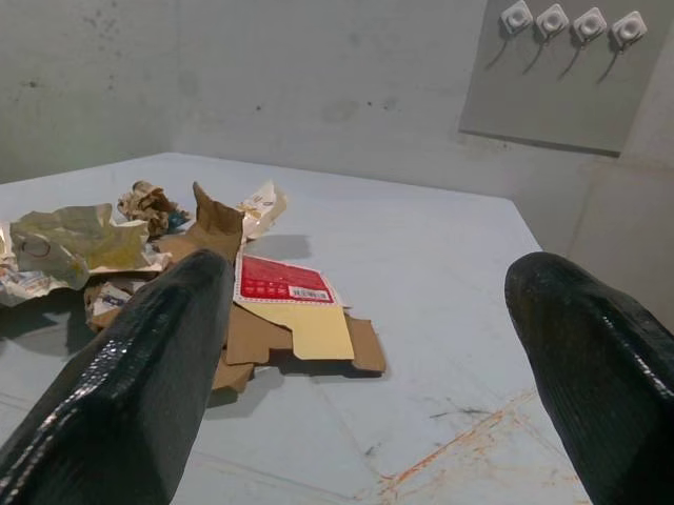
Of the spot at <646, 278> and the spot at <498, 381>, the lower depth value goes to the spot at <498, 381>.
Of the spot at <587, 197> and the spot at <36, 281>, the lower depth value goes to the spot at <36, 281>.
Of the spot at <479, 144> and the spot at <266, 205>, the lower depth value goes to the spot at <266, 205>.
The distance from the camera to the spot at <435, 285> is 44.2cm.
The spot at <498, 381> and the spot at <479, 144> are 66.6cm apart.
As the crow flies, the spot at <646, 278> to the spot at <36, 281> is 103.3cm.
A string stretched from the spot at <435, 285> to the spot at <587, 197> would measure 59.3cm.
